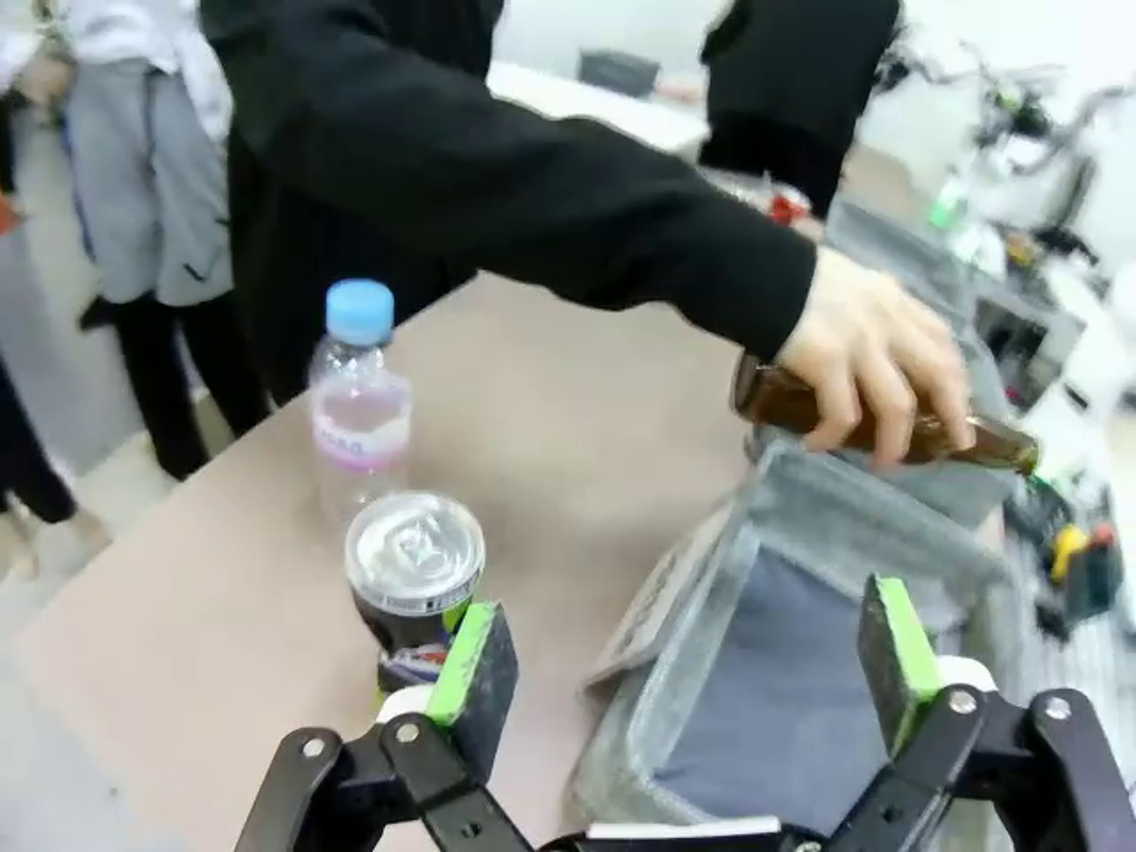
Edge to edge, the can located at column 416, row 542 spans 5.1 cm.
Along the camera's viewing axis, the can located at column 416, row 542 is 24.6 cm out.
